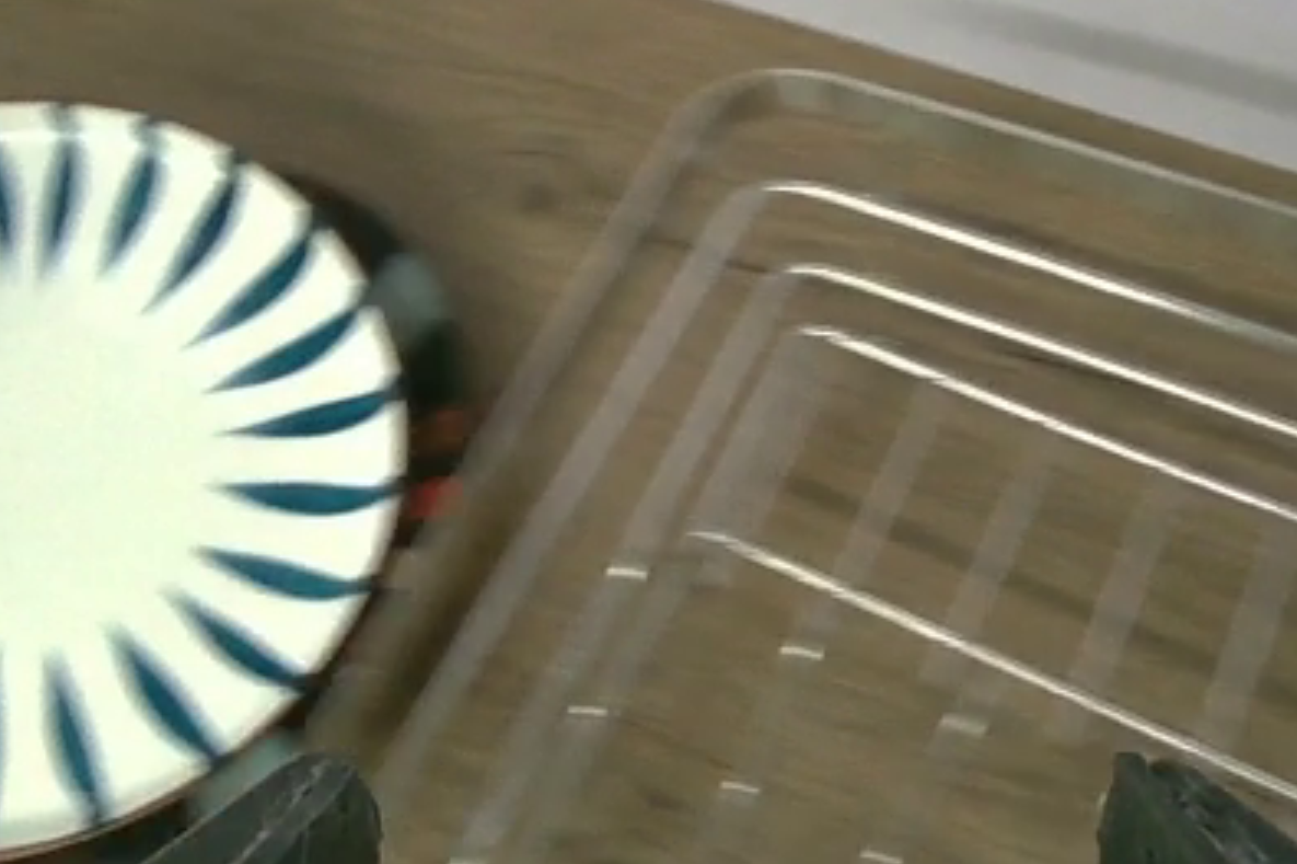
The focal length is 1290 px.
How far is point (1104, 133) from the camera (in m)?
0.387
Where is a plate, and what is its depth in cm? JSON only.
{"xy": [44, 405], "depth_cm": 36.4}
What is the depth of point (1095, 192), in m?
0.378
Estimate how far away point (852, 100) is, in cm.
40.8
